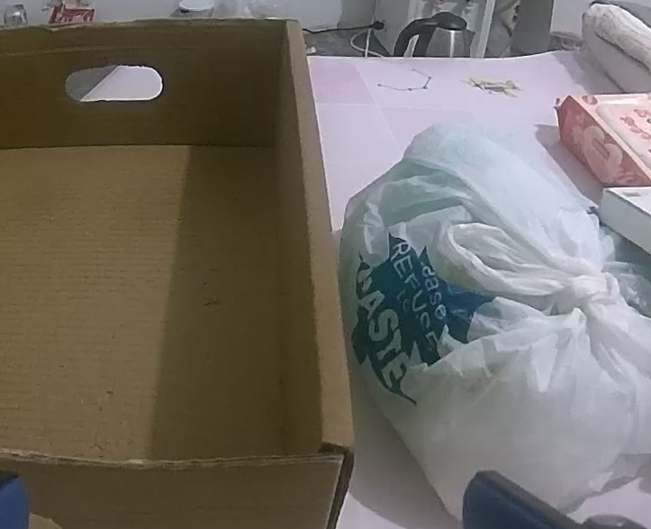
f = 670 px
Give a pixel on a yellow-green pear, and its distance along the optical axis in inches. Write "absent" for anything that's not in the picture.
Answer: absent
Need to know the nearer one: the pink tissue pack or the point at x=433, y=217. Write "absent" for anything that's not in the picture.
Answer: point at x=433, y=217
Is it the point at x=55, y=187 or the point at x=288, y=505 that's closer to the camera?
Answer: point at x=288, y=505
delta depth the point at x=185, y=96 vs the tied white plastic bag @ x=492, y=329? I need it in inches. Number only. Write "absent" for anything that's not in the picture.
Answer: 8.2
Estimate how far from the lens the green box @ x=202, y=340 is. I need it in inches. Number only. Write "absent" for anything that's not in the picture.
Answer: absent
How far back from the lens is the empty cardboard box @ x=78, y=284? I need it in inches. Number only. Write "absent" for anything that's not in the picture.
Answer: 15.6
